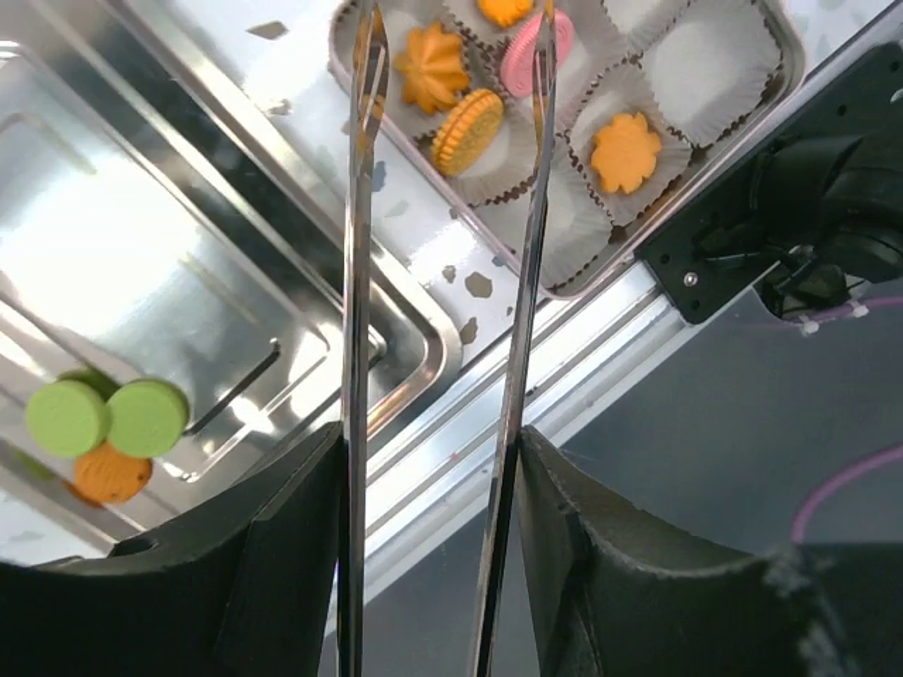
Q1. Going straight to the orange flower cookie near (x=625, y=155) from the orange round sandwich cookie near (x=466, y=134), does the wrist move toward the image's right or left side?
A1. Right.

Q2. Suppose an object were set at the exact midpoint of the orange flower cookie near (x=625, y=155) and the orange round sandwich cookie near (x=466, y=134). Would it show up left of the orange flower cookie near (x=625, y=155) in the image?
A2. Yes.

